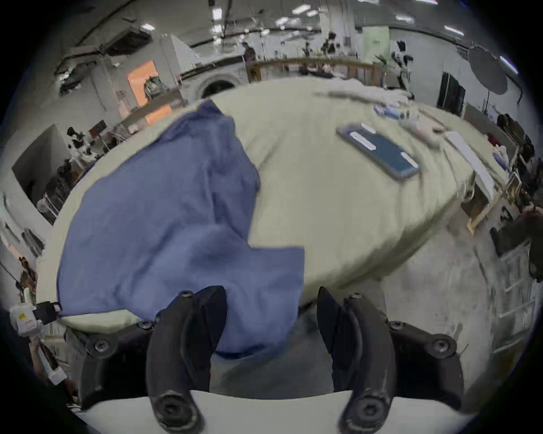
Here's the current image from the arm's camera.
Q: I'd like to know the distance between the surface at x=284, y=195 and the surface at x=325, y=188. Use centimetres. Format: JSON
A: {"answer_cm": 5.0}
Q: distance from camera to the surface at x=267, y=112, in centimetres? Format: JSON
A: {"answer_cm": 35.5}
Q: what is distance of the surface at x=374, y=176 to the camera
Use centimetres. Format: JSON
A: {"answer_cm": 18.2}
